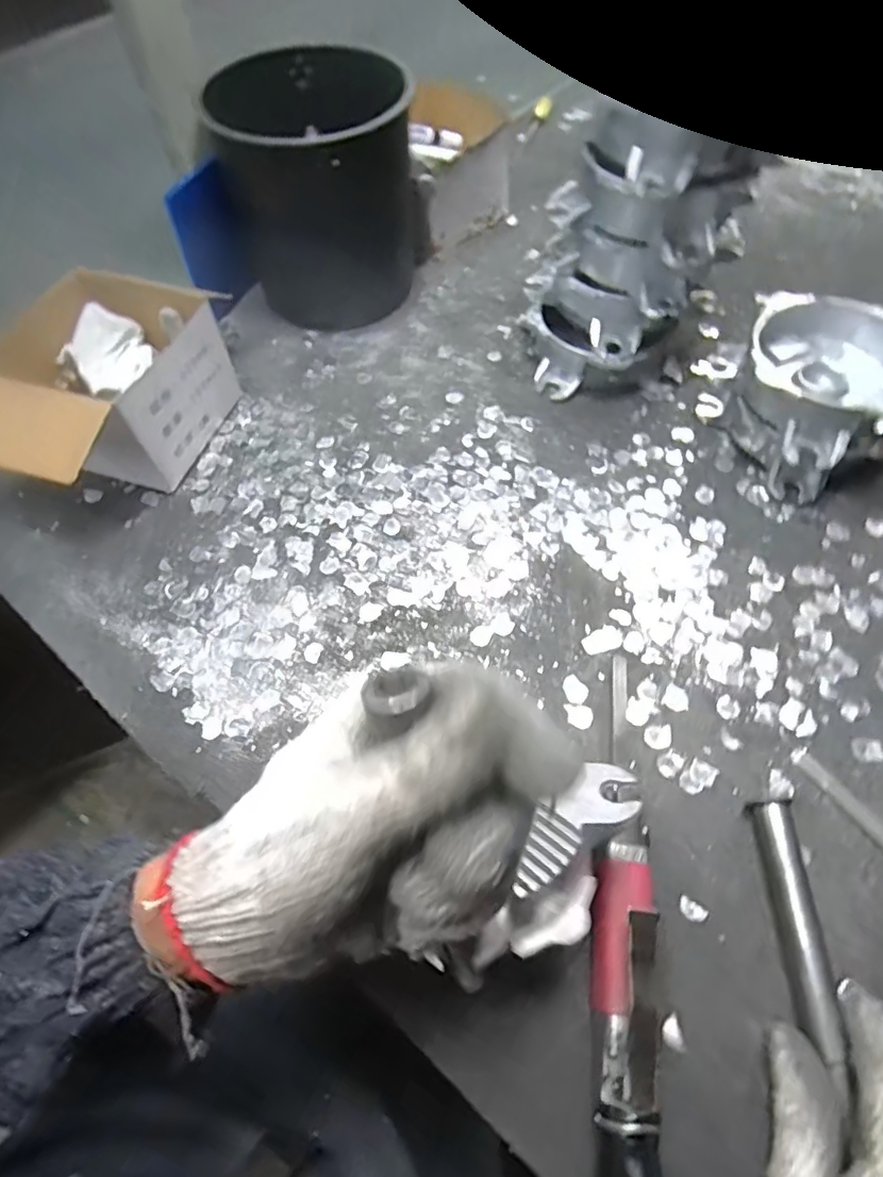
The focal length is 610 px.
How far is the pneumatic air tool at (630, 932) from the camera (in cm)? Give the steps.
Edges: (614, 659), (630, 1146)
True size across the view ≈ 26.8 cm
Size in pixels = √((630 - 614)² + (1146 - 659)²) = 487 px
Distance = focal length · true size / size in pixels = 610 · 26.8 / 487 = 33.6 cm
